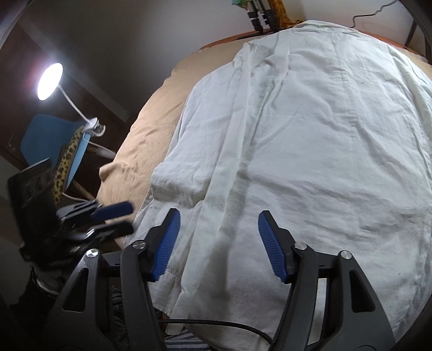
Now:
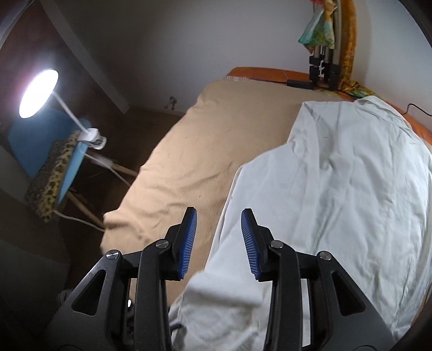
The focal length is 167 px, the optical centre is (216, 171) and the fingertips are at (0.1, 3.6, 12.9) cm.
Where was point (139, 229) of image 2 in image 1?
[123, 165]
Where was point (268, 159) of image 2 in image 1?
[212, 75]
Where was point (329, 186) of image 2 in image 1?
[267, 75]
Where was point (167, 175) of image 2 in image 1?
[147, 121]
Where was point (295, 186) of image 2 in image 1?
[232, 81]
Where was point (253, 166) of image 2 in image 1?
[202, 82]
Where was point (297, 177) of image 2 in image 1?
[235, 76]
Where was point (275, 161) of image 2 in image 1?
[217, 74]
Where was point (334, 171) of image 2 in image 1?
[271, 66]
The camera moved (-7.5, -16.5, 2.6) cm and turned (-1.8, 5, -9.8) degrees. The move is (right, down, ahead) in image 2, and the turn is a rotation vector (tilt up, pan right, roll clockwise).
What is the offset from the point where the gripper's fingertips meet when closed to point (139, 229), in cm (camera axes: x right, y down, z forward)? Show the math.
Same point in image 1: (123, 165)
Lens distortion: too large to triangulate
Depth ~ 27.5 cm
Right of the camera ~ -14.6 cm
Down from the camera ~ 11.0 cm
From the fingertips = (right, down, depth) - fingertips = (-14.6, 11.0, 27.5) - (0.1, 3.6, 12.9) = (-14.7, 7.4, 14.6) cm
Would closing now pinch that exact spot? no
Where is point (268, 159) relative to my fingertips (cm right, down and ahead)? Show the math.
Same point in image 1: (212, 75)
Lens distortion: too large to triangulate
Depth ~ 23.6 cm
Right of the camera ~ 7.6 cm
Down from the camera ~ -1.7 cm
From the fingertips = (right, down, depth) - fingertips = (7.6, -1.7, 23.6) - (0.1, 3.6, 12.9) = (7.5, -5.3, 10.7) cm
Would closing now pinch that exact spot? no
